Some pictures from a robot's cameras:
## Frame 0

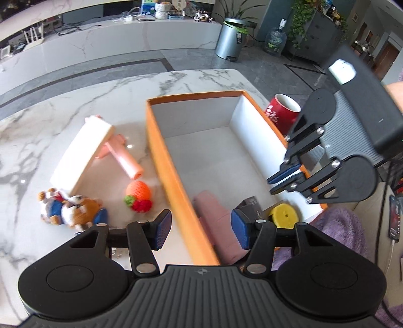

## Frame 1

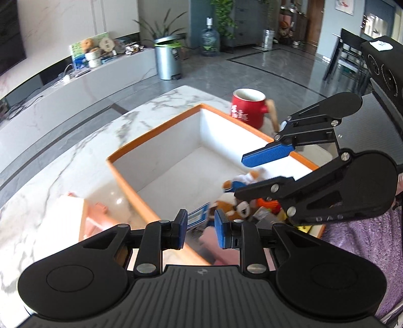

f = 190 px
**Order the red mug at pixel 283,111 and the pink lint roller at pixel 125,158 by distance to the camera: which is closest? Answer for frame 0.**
the pink lint roller

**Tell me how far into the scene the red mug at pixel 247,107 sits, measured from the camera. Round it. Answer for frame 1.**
38 centimeters

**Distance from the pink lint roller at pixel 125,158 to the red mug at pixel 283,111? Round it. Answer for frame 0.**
36 centimeters

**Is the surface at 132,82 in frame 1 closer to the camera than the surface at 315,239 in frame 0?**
no

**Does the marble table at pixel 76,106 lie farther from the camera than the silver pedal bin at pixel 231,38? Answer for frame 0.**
no

